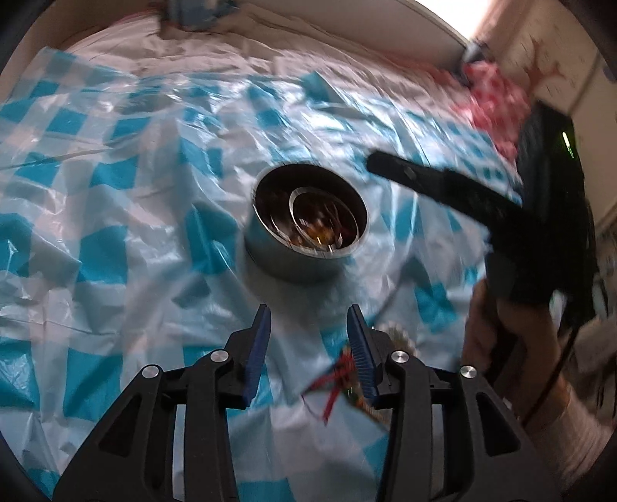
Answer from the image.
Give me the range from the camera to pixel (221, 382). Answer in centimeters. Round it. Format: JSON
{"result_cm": 7}
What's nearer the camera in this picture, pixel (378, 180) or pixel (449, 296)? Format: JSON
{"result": "pixel (449, 296)"}
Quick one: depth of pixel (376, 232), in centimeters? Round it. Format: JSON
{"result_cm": 25}
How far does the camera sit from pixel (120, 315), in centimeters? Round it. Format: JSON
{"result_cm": 12}
